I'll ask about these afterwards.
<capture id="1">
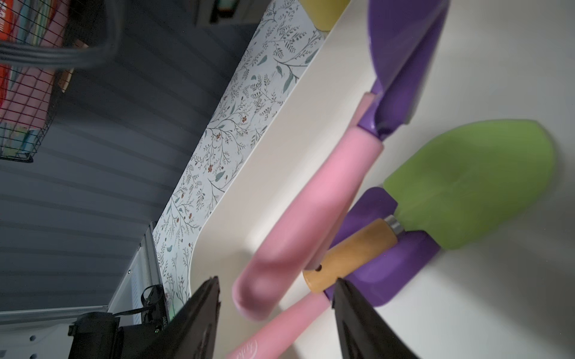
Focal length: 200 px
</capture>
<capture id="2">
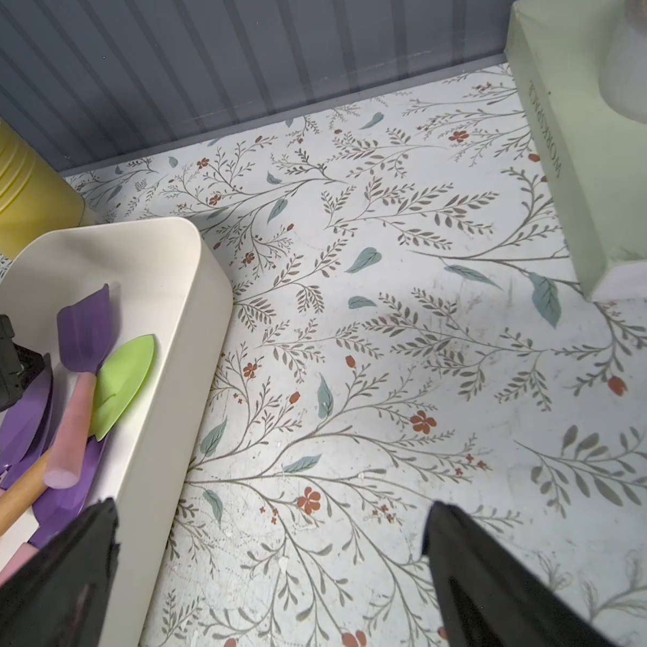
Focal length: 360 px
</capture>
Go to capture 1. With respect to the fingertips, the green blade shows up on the right side of the frame.
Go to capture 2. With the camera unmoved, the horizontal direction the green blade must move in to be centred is right.
